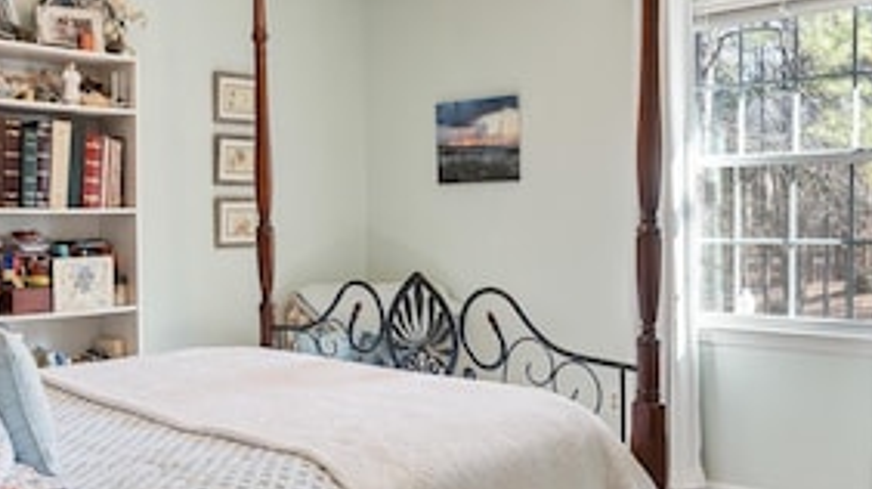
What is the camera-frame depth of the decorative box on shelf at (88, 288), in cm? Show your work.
Edge pixels: (51, 284), (115, 284)
Physical size across the line of sight ≈ 25.6 cm
Size in pixels = 115 − 51 = 64 px
Focal length ≈ 950 px
Distance = focal length × physical size ÷ size in pixels = 950 × 25.6 ÷ 64 = 380.0 cm
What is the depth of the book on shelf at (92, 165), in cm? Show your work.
Edge pixels: (91, 133), (90, 207)
Physical size across the line of sight ≈ 29.7 cm
Size in pixels = √((91 − 90)² + (207 − 133)²) = 74 px
Distance = focal length × physical size ÷ size in pixels = 950 × 29.7 ÷ 74 = 381.3 cm
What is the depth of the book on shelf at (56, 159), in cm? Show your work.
Edge pixels: (59, 119), (55, 210)
Physical size across the line of sight ≈ 35.6 cm
Size in pixels = √((59 − 55)² + (210 − 119)²) = 91 px
Distance = focal length × physical size ÷ size in pixels = 950 × 35.6 ÷ 91 = 371.6 cm
